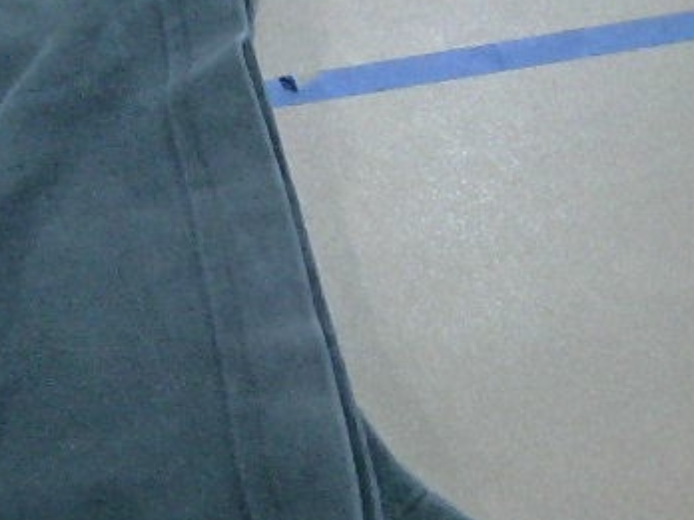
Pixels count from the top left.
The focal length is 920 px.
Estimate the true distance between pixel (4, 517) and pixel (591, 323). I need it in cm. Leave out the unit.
13.2
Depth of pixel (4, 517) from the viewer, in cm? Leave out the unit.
17.9
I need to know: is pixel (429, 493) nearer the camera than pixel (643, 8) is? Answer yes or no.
Yes
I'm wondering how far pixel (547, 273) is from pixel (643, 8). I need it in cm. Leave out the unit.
9.1
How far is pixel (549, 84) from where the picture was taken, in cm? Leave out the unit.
24.5
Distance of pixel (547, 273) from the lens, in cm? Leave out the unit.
21.5
